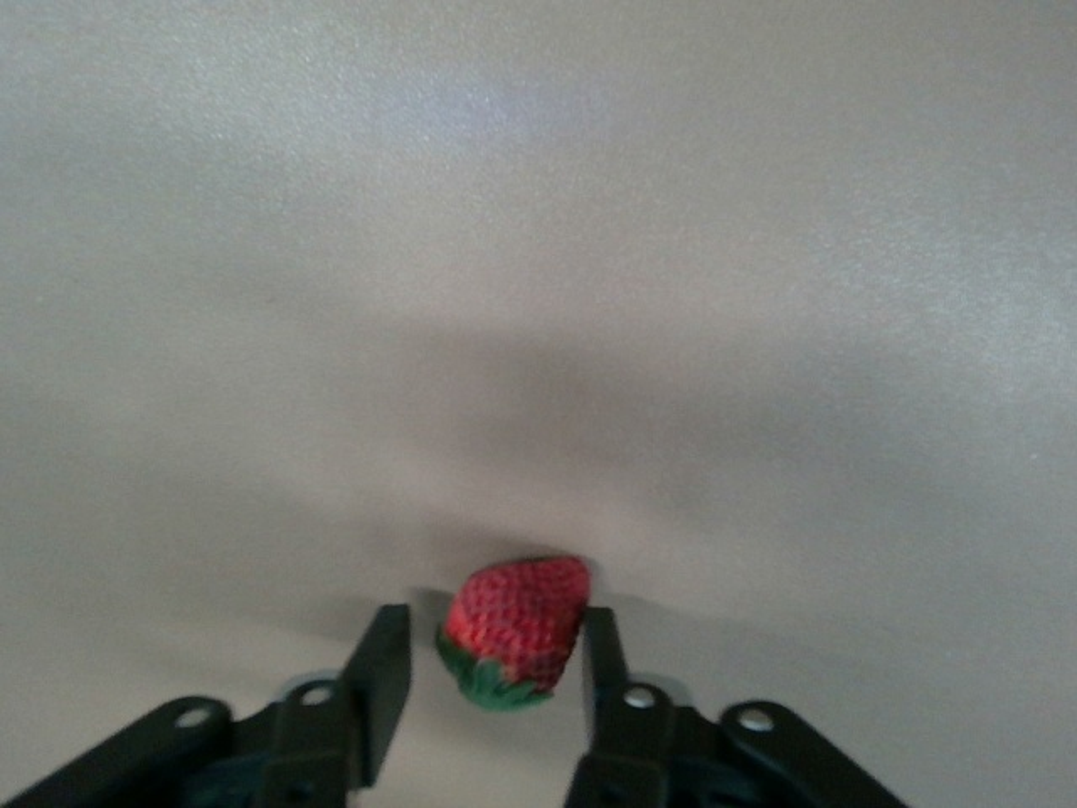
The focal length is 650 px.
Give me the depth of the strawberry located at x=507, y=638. 13.7 cm from the camera.
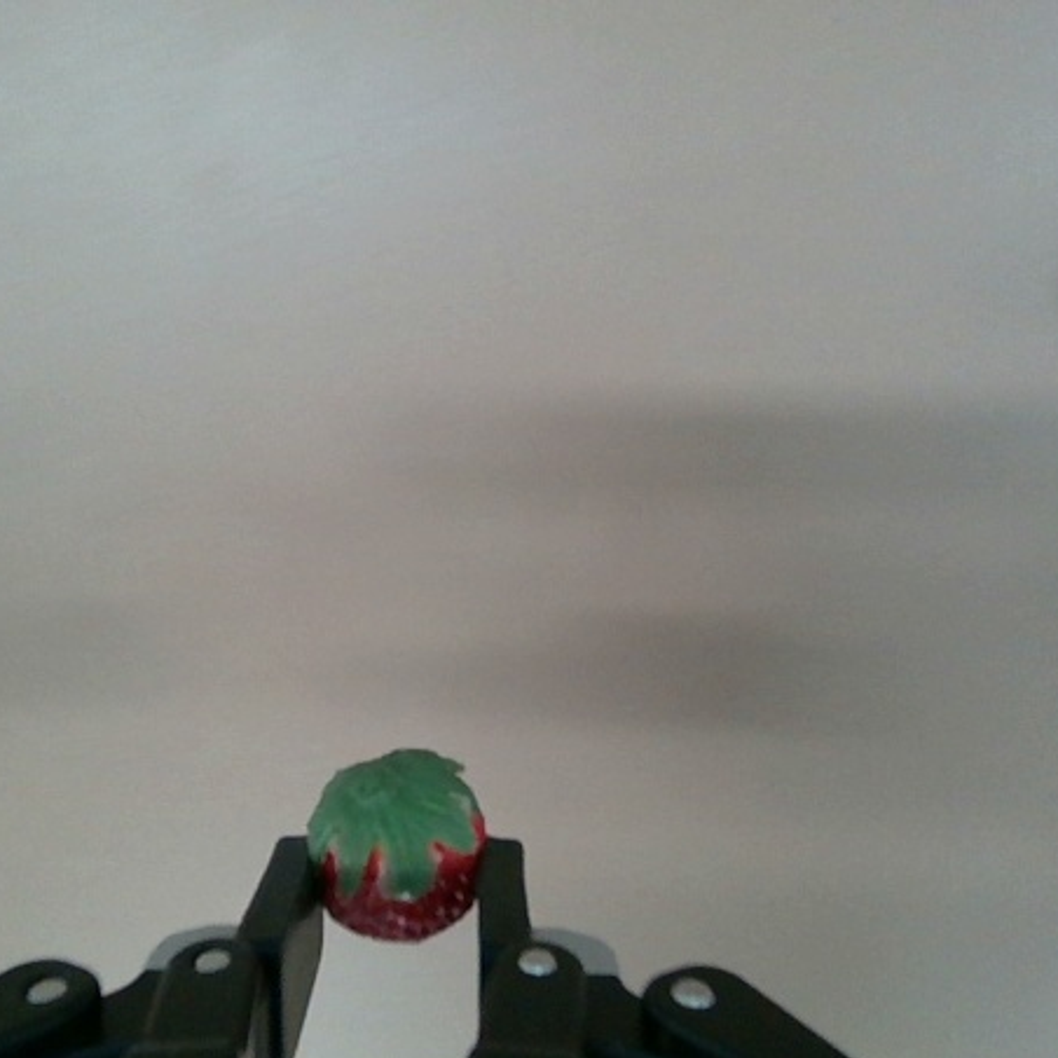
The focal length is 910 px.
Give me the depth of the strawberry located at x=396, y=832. 14.5 cm from the camera.
